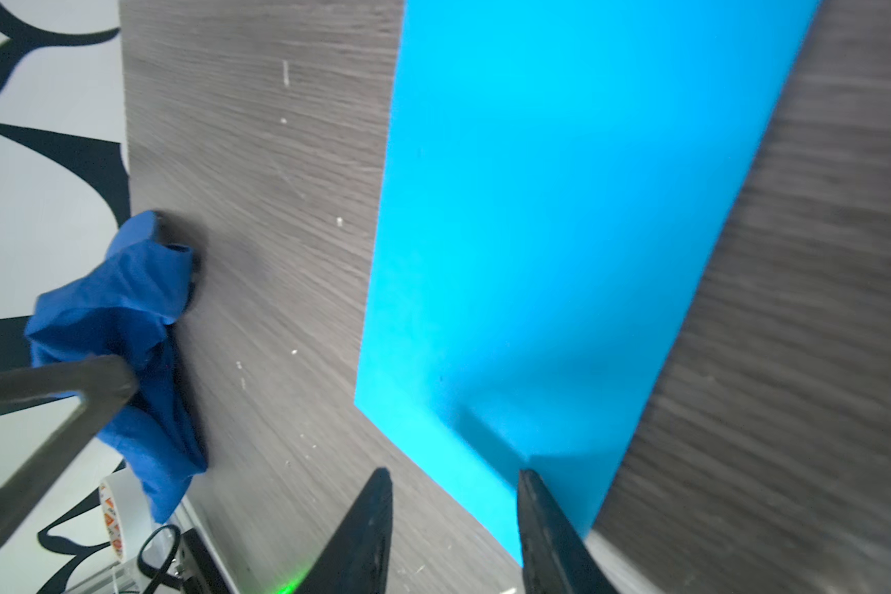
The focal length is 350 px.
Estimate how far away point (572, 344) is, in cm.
8.9
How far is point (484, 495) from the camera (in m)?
0.11
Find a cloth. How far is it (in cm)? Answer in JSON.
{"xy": [107, 320], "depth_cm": 23.6}
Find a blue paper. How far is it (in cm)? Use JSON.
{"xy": [584, 97], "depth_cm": 7.3}
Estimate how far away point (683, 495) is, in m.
0.08
